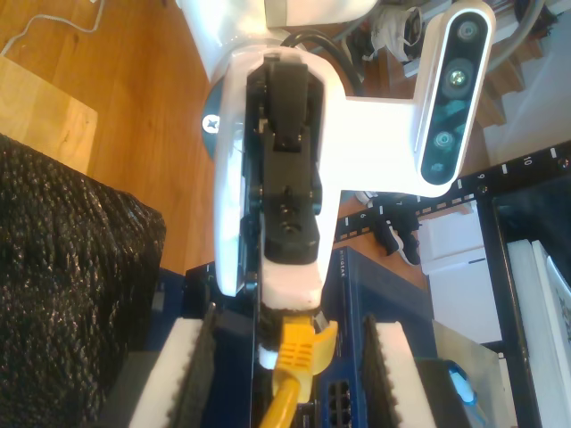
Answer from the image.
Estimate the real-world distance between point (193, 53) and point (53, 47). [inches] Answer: 29.3 in
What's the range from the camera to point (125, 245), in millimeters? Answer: 628 mm
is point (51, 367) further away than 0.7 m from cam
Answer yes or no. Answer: no
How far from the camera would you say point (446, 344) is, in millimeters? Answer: 808 mm
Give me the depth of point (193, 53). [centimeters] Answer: 250.0 cm
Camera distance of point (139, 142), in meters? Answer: 2.071 m
